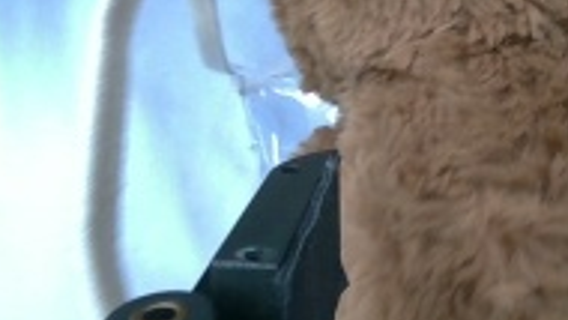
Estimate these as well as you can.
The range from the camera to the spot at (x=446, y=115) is 6.2 inches.
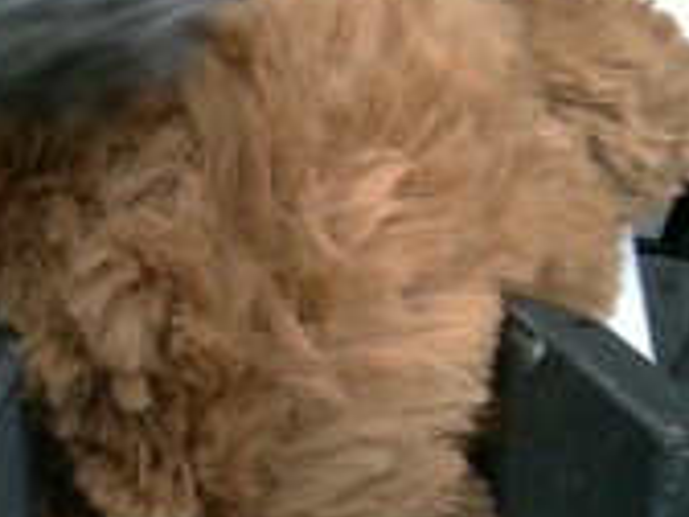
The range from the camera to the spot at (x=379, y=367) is 3.4 inches.
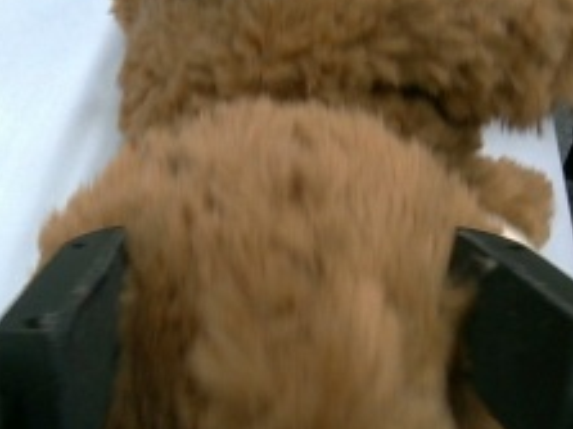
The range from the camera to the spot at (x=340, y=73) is 6.5 inches.
